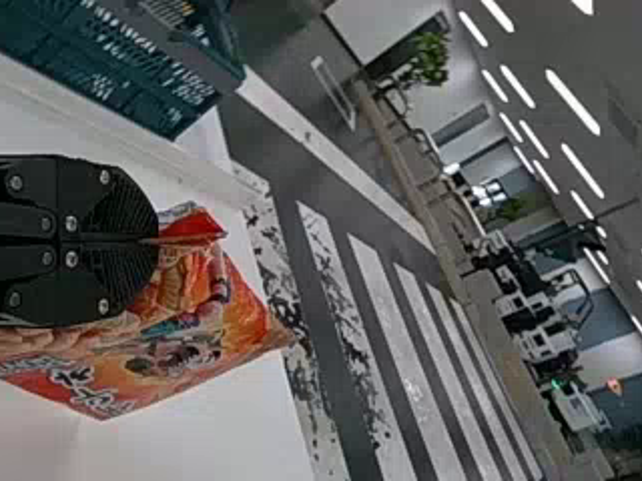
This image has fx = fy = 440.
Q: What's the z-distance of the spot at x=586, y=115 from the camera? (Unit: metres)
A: About 6.253 metres.
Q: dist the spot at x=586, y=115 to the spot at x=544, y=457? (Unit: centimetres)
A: Close to 461.5 centimetres.
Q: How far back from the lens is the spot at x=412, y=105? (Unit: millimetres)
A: That's 9318 millimetres.
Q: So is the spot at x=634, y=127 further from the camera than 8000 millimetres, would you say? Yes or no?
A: No.
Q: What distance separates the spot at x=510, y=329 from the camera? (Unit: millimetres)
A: It's 8554 millimetres away.
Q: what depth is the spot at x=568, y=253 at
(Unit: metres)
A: The depth is 5.995 metres.
